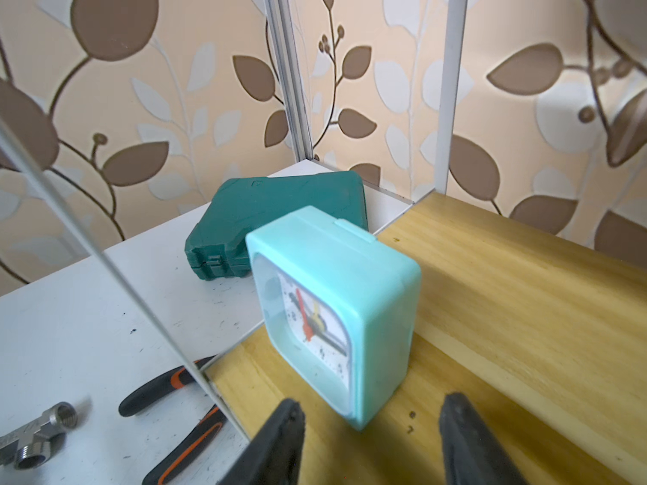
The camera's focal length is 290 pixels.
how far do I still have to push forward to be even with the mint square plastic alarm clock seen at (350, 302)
0.7 cm

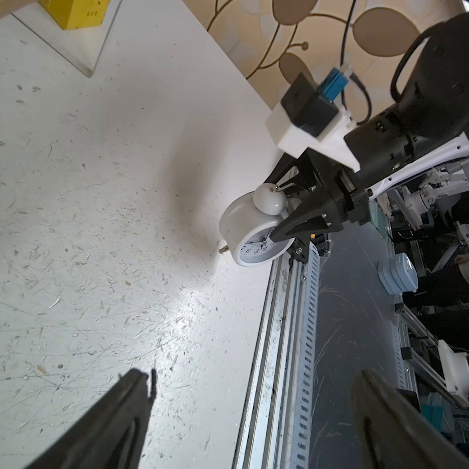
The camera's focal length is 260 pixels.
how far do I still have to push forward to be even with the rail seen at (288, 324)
25.7 cm

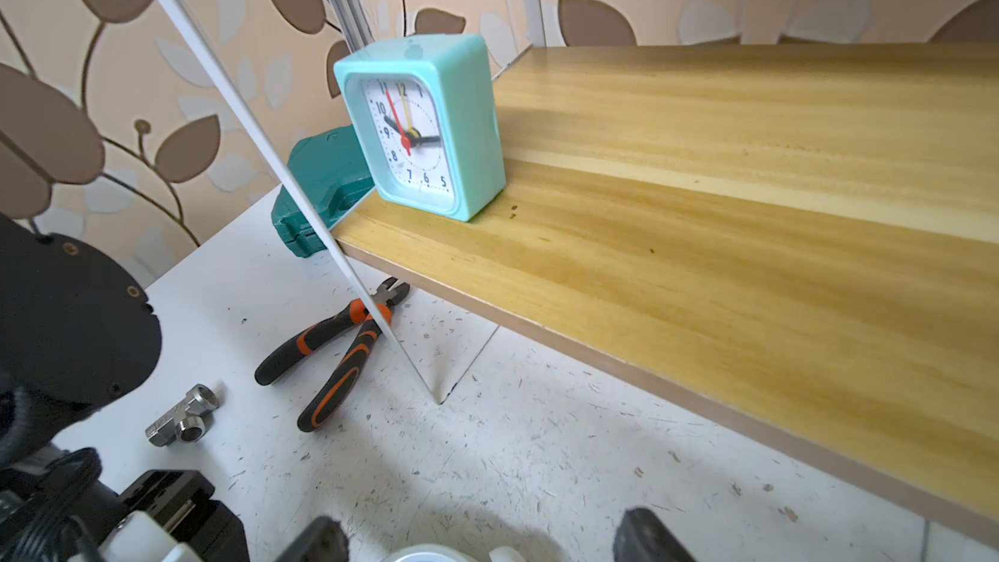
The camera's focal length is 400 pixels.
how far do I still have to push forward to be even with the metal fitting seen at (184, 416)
21.2 cm

